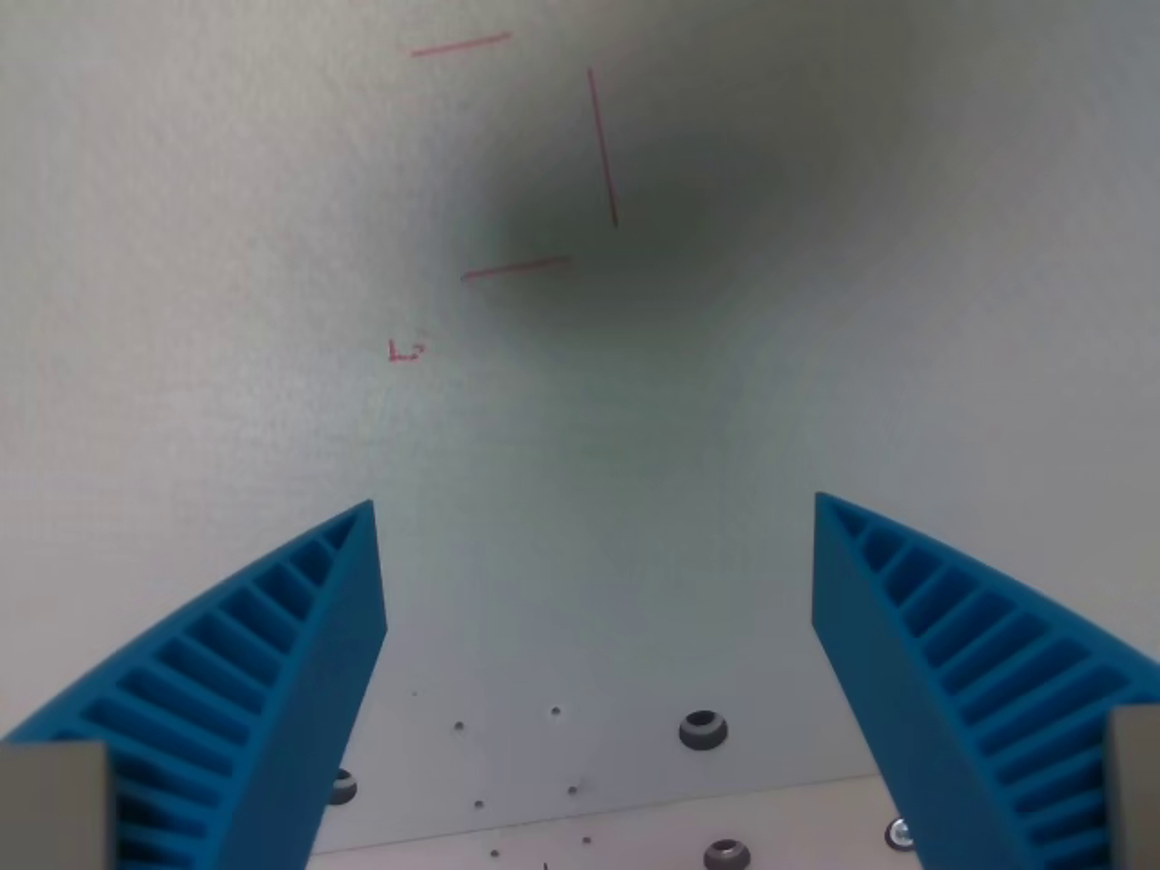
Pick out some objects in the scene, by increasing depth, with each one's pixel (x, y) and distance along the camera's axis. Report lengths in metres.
- black rubber ring: [695, 736], 0.420 m
- black rubber ring: [343, 789], 0.430 m
- silver metal ring: [898, 836], 0.435 m

